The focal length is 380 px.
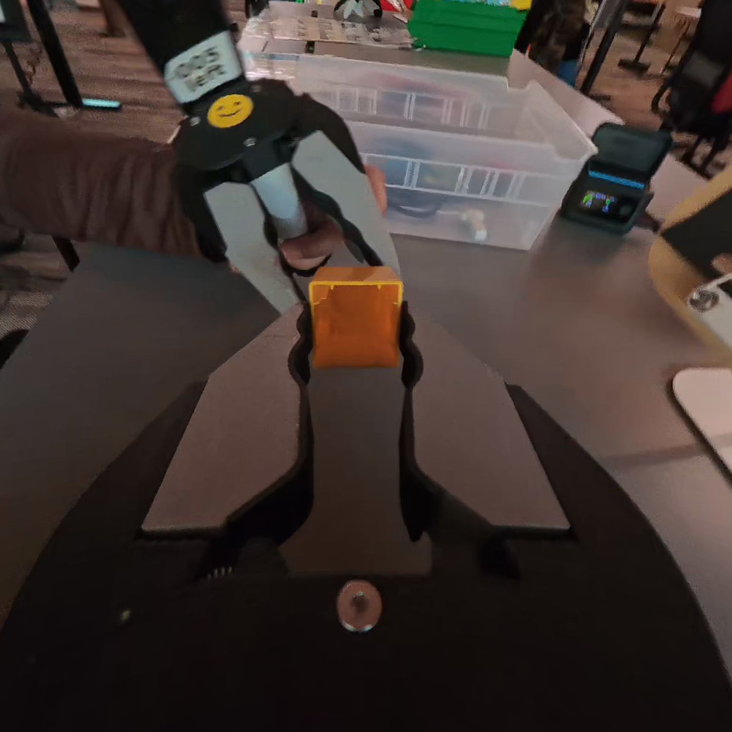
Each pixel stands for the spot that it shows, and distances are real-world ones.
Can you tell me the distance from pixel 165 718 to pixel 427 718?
2.8 cm

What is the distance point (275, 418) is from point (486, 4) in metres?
1.251

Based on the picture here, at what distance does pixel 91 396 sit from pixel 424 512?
239 mm

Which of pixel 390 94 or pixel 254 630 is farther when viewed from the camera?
pixel 390 94

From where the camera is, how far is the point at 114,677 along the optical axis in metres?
0.045

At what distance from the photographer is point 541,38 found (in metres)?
1.913

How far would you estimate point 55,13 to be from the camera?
385.4cm

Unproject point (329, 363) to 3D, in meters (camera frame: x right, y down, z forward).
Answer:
(-0.013, -0.001, 0.136)

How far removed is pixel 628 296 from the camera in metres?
0.353

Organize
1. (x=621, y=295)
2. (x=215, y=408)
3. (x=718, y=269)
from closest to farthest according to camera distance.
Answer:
(x=215, y=408), (x=718, y=269), (x=621, y=295)

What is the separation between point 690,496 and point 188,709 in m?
0.285

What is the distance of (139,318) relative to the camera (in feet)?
0.906

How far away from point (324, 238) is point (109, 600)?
228 mm

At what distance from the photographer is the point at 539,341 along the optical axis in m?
0.303

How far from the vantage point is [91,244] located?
324mm

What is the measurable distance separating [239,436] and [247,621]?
0.036 meters

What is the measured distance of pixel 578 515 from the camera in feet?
0.222

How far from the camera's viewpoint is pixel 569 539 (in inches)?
2.54

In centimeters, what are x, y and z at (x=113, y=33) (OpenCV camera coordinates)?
(-254.5, -335.9, 358.5)

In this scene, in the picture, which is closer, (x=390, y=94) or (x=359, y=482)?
(x=359, y=482)

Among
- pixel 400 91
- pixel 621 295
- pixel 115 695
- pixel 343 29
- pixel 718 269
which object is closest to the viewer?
pixel 115 695

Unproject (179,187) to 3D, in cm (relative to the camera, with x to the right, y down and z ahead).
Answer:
(-10.1, -9.8, 20.0)

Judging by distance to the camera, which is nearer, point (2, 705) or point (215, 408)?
point (2, 705)
